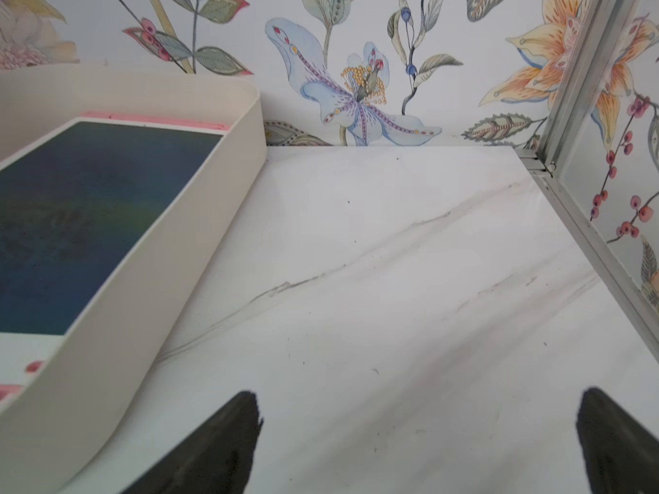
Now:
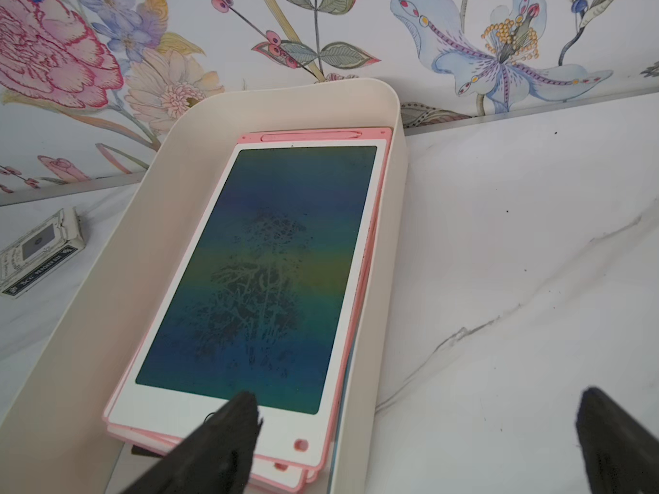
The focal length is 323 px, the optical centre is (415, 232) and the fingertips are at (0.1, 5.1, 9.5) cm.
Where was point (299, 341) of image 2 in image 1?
[77, 271]
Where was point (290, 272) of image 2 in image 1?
[98, 215]
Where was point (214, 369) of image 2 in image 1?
out of view
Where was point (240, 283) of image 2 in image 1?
[21, 222]
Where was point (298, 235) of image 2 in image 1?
[122, 188]
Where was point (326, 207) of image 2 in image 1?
[162, 170]
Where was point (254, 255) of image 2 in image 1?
[56, 199]
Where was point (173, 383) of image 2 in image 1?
out of view
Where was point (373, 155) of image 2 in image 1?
[218, 140]
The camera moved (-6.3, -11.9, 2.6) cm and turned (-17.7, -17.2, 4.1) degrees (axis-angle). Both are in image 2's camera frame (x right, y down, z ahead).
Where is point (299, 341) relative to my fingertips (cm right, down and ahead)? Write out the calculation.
Same point in image 1: (77, 271)
Lens distortion: small
Corrected for the turn = (77, 271) rotated by (17.7, 17.2, -4.1) degrees = (235, 188)
Parallax in y = 188 - 341 = -153 px
Pixels from centre = 188 - 232 = -44 px
Depth = (focal length * move down - pixels from centre * move ahead) / parallax = (323 * (-11.9) - (-44) * 2.6) / (-153) = (-3843.7 - (-114.4)) / (-153) = -3729.3 / (-153) = 24.4 cm
Right of the camera ≈ -8.7 cm
Down from the camera ≈ 7.7 cm
From the fingertips = (right, down, depth) - fingertips = (-8.7, 7.7, 24.4) - (0.1, 5.1, 9.5) = (-8.8, 2.6, 14.9) cm
Between the fingers? no
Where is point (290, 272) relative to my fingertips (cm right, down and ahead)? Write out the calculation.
Same point in image 1: (98, 215)
Lens distortion: small
Corrected for the turn = (98, 215) rotated by (17.7, 17.2, -4.1) degrees = (235, 141)
Parallax in y = 141 - 272 = -131 px
Pixels from centre = 141 - 232 = -91 px
Depth = (focal length * move down - pixels from centre * move ahead) / parallax = (323 * (-11.9) - (-91) * 2.6) / (-131) = (-3843.7 - (-236.6)) / (-131) = -3607.1 / (-131) = 27.5 cm
Right of the camera ≈ -10.6 cm
Down from the camera ≈ 3.2 cm
From the fingertips = (right, down, depth) - fingertips = (-10.6, 3.2, 27.5) - (0.1, 5.1, 9.5) = (-10.7, -1.9, 18.0) cm
Between the fingers? no
